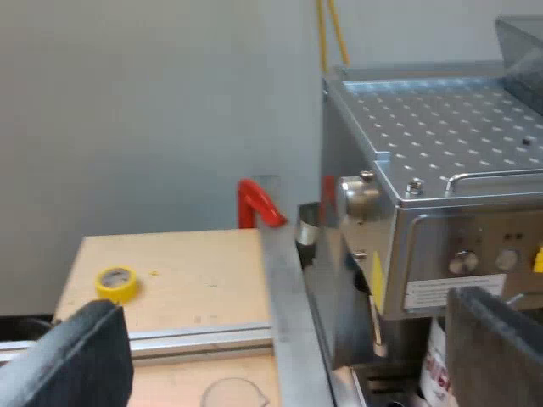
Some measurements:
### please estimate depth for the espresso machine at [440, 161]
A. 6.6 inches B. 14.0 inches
B

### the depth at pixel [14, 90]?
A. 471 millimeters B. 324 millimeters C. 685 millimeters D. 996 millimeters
D

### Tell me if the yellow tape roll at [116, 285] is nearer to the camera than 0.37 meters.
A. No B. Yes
A

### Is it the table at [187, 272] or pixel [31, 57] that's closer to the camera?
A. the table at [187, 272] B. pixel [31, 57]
A

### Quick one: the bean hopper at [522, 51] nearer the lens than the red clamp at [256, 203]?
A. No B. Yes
B

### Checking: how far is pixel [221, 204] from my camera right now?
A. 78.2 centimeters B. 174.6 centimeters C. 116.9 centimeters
C

